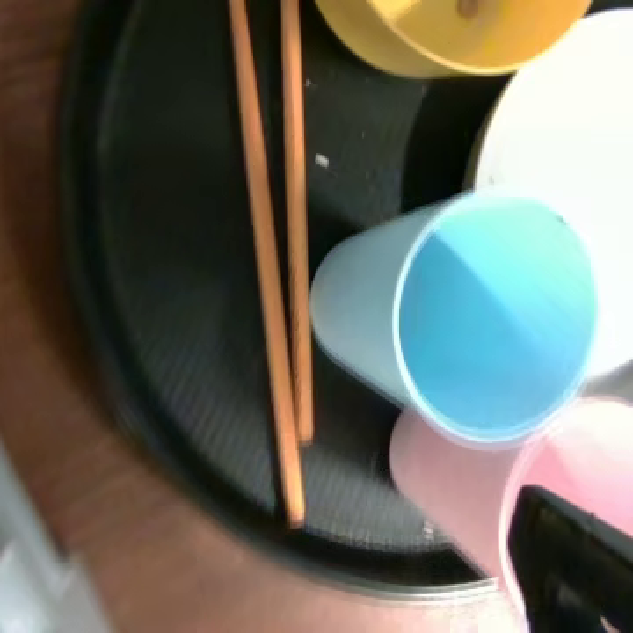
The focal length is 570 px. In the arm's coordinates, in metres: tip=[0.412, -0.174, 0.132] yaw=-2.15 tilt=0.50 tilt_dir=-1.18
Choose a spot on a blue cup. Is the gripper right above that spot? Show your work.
Blue cup: pixel (454, 292)
Spot straight below the gripper: (152, 390)
Error right in the picture ≈ 0.116 m
Error up in the picture ≈ 0.039 m
Picture right, in the arm's axes = (cos(yaw), sin(yaw)) = (cos(-2.15), sin(-2.15)) = (-0.547, -0.837)
Picture up, in the arm's axes = (-sin(yaw), cos(yaw)) = (0.837, -0.547)
Move = error right × picture right + error up × picture up = 0.116 × (-0.547, -0.837) + 0.039 × (0.837, -0.547) = (-0.031, -0.118) m
New position = tip + move = (0.412, -0.174) + (-0.031, -0.118) = (0.381, -0.292) m
Distance to move = √((-0.031)² + (-0.118)²) = 0.122 m
Lined up (within 0.02 m)? 0.122 ≥ 0.02, so no
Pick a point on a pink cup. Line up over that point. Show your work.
Pink cup: pixel (598, 458)
Spot straight below the gripper: (152, 390)
Error right in the picture ≈ 0.152 m
Error up in the picture ≈ -0.020 m
Picture right, in the arm's axes = (cos(yaw), sin(yaw)) = (cos(-2.15), sin(-2.15)) = (-0.547, -0.837)
Picture up, in the arm's axes = (-sin(yaw), cos(yaw)) = (0.837, -0.547)
Move = error right × picture right + error up × picture up = 0.152 × (-0.547, -0.837) + (-0.020) × (0.837, -0.547) = (-0.100, -0.116) m
New position = tip + move = (0.412, -0.174) + (-0.100, -0.116) = (0.312, -0.290) m
Distance to move = √((-0.100)² + (-0.116)²) = 0.153 m
Already lined up (within 0.02 m)? 0.153 ≥ 0.02, so no
